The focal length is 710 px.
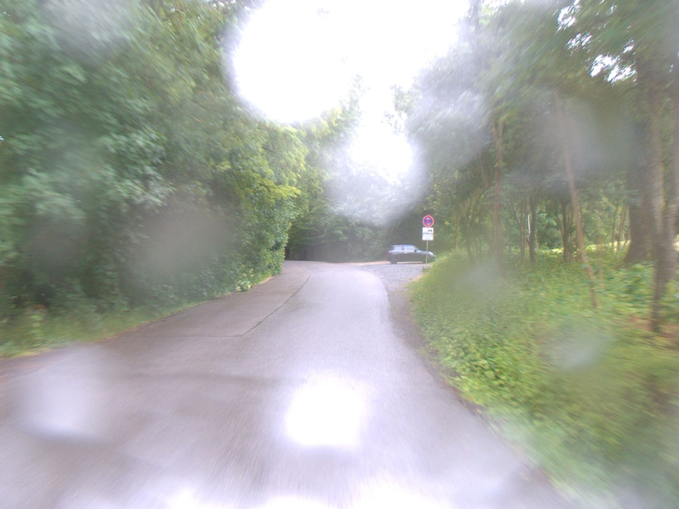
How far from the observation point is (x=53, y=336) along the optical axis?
12154mm

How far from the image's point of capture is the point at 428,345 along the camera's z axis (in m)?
14.5

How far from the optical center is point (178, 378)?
9.08 meters

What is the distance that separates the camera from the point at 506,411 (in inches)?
346

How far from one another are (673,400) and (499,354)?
13.7 feet

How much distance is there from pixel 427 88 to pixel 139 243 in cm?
740

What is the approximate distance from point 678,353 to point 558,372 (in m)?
1.38

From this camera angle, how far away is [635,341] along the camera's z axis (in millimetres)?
8619

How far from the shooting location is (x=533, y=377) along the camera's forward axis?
326 inches

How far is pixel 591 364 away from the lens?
318 inches

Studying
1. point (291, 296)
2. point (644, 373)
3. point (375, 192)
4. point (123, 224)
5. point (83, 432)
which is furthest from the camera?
point (375, 192)

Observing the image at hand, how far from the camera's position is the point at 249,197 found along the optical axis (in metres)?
24.6

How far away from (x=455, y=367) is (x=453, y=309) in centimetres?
464

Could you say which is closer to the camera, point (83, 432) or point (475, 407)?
point (83, 432)

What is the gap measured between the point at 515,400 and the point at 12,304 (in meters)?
10.1

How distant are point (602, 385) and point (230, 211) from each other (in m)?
17.5

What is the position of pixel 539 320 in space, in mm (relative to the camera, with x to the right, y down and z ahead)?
(3052, 963, 10967)

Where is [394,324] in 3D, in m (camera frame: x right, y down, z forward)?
(1.24, 1.53, 16.32)

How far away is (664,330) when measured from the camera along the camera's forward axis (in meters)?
8.56

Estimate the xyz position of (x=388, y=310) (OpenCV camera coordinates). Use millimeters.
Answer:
(1370, 1469, 19772)

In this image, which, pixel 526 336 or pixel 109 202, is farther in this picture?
pixel 109 202

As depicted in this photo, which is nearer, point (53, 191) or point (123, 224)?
point (53, 191)

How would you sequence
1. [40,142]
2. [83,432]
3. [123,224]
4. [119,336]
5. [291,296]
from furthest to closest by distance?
[291,296] → [123,224] → [119,336] → [40,142] → [83,432]
